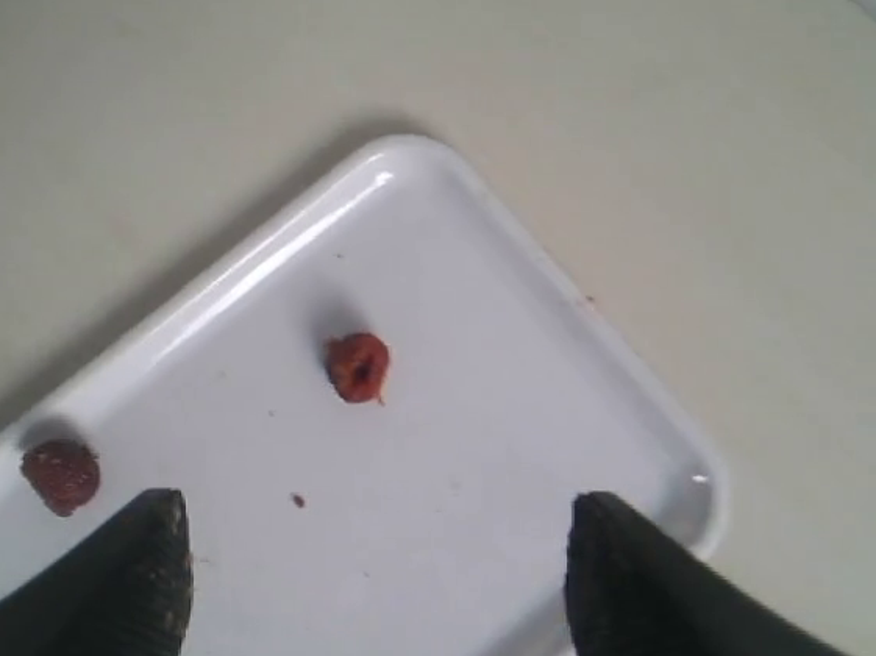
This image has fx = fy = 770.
Give me the range from the camera to the tray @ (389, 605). [cm] Digits only.
29.1

how much up/down does the arm need to go, in the gripper frame, to face the tray straight on
[cm] Digits only. Count up as positive.
-12.7

What side-to-side motion aligns the claw with the tray (cm)? Digits only. Positive means left.
-0.6

